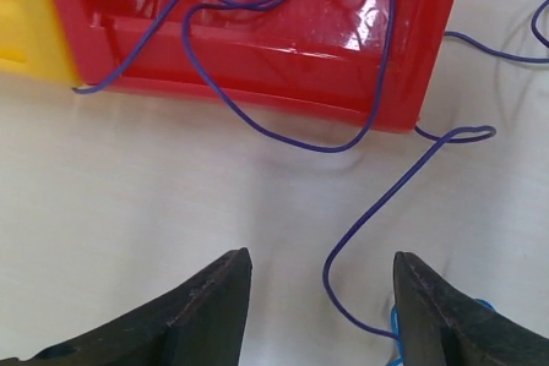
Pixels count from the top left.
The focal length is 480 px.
The camera sees the red bin located at (304, 56) at a depth of 15.4 cm.
For the fingertips to be even with the yellow bin located at (1, 26), the arm must advance 6.5 cm.
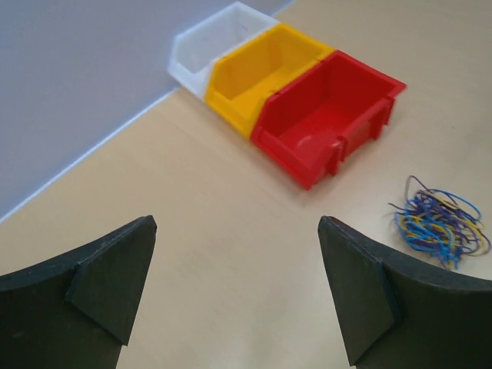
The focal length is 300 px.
The camera sees the red bin located at (317, 121) at a depth of 47.0 cm.
For the fingertips to be even with the yellow bin located at (267, 63), the arm must advance 41.4 cm.
